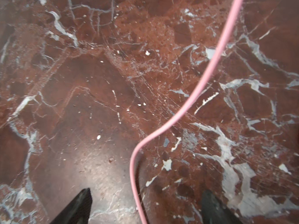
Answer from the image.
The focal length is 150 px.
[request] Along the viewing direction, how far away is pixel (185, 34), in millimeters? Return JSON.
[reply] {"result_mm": 184}
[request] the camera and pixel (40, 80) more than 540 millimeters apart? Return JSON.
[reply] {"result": false}
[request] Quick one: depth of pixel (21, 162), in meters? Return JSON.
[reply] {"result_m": 0.186}
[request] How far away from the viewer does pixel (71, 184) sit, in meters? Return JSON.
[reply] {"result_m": 0.162}
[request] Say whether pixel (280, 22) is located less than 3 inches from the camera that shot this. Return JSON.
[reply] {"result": false}
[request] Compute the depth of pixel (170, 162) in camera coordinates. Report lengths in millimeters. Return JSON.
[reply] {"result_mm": 147}
